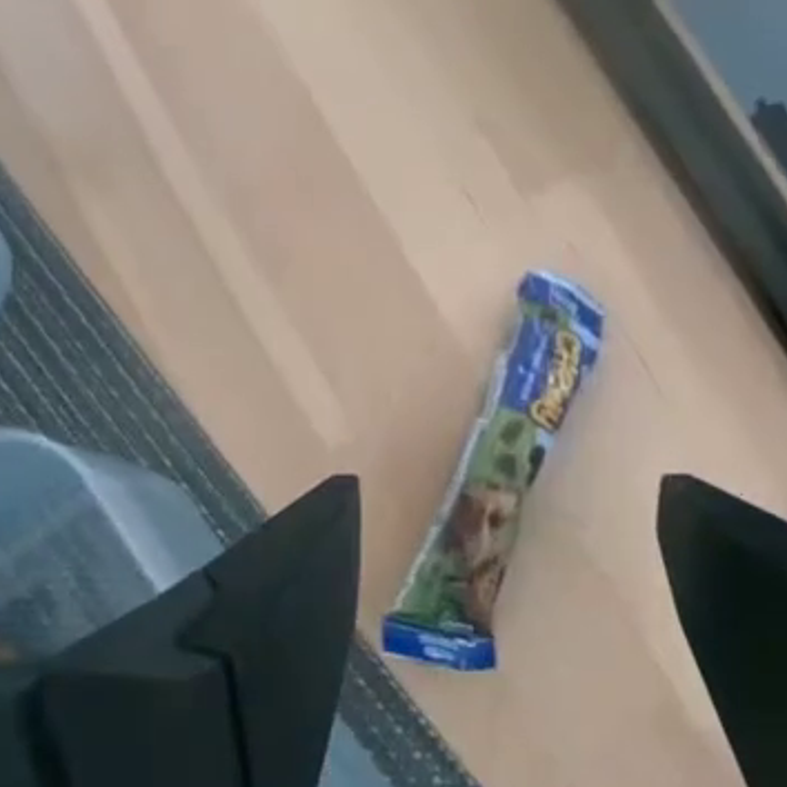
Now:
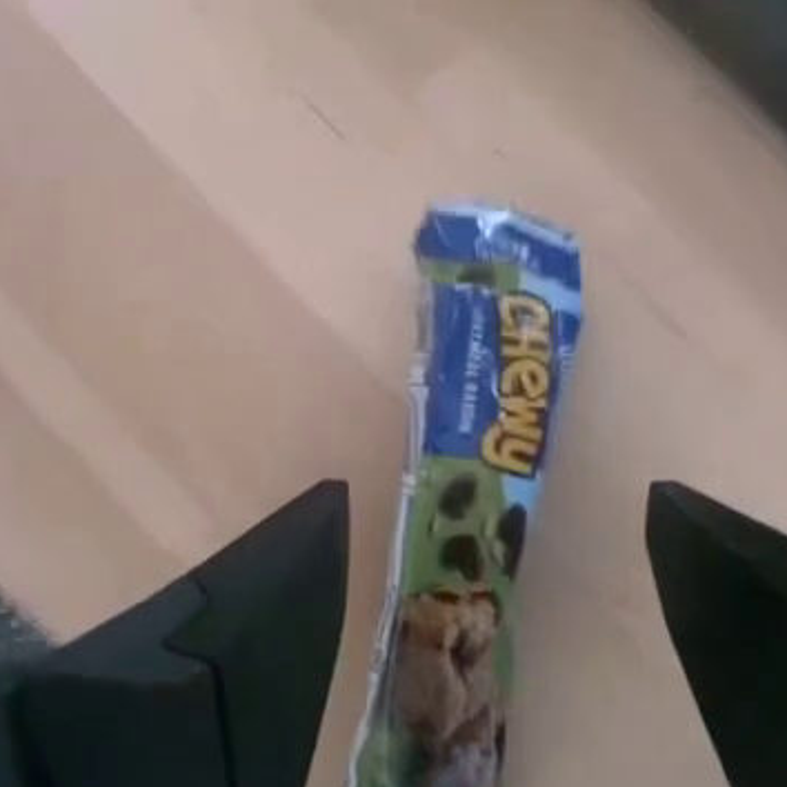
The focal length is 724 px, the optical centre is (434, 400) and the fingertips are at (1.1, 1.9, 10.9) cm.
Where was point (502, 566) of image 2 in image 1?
[526, 477]
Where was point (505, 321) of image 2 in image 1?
[558, 344]
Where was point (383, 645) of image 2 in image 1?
[446, 509]
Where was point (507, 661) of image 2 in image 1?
[515, 534]
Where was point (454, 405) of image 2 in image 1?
[520, 383]
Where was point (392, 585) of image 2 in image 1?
[461, 475]
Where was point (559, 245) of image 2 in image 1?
[594, 310]
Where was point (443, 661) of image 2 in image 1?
[483, 520]
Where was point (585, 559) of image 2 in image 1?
[569, 493]
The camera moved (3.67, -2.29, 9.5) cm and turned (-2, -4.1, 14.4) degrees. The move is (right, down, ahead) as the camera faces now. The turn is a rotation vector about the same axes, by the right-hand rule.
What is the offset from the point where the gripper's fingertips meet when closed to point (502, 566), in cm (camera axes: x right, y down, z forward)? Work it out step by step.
Match in image 1: (526, 477)
Lens distortion: small
Corrected for the turn = (526, 477) rotated by (2, 4.1, -14.4) degrees = (592, 421)
Disparity in y = 421 - 566 = -145 px
Pixels from centre = 421 - 400 = 21 px
Depth = (focal length × move down - pixels from centre × move ahead) / disparity = (724 × (-2.29) - 21 × 9.5) / (-145) = (-1657.96 - 199.5) / (-145) = -1857.46 / (-145) = 12.8 cm
Right of the camera = (x - centre x) × depth / focal length = (502 - 434) × 12.8 / 724 = 1.2 cm
Down from the camera = (y - centre y) × depth / focal length = (566 - 400) × 12.8 / 724 = 2.9 cm
Offset = (right, down, depth) - fingertips = (1.2, 2.9, 12.8) - (1.1, 1.9, 10.9) = (0.1, 1.0, 1.9) cm
Between the fingers? maybe
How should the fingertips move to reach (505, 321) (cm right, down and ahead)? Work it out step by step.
Match in image 1: (558, 344)
Lens distortion: small
Corrected for the turn = (558, 344) rotated by (2, 4.1, -14.4) degrees = (591, 282)
Disparity in x = 591 - 505 = 86 px
Pixels from centre = 591 - 434 = 157 px
Depth = (focal length × move right - pixels from centre × move ahead) / disparity = (724 × 3.67 - 157 × 9.5) / 86 = (2657.08 - 1491.5) / 86 = 1165.58 / 86 = 13.6 cm
Right of the camera = (x - centre x) × depth / focal length = (505 - 434) × 13.6 / 724 = 1.3 cm
Down from the camera = (y - centre y) × depth / focal length = (321 - 400) × 13.6 / 724 = -1.5 cm
Offset = (right, down, depth) - fingertips = (1.3, -1.5, 13.6) - (1.1, 1.9, 10.9) = (0.2, -3.4, 2.7) cm
Between the fingers? no
